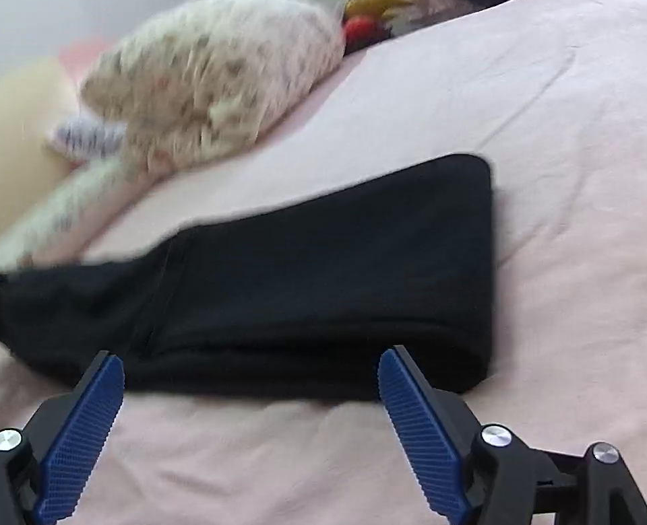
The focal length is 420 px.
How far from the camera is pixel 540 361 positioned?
0.590 feet

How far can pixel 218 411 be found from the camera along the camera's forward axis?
0.24 metres

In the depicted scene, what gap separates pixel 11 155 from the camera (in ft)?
3.26

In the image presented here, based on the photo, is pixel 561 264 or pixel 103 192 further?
pixel 103 192

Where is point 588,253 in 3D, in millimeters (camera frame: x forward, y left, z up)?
(214, -162, 4)

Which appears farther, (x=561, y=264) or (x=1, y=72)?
(x=1, y=72)

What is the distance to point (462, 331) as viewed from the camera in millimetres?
188

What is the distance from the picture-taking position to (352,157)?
1.731 ft

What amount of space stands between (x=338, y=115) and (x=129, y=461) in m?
0.65

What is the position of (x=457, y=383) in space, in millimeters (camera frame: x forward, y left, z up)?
(189, -67, -59)

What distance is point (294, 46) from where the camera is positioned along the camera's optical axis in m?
0.88

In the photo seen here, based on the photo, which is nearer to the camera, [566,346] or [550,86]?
[566,346]

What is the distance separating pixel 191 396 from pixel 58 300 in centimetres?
25.7

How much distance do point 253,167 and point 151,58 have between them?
380 mm

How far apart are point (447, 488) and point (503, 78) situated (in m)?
0.57

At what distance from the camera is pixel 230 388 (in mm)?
251

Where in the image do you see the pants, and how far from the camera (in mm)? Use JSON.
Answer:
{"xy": [321, 279], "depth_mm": 287}

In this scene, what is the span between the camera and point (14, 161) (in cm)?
100.1
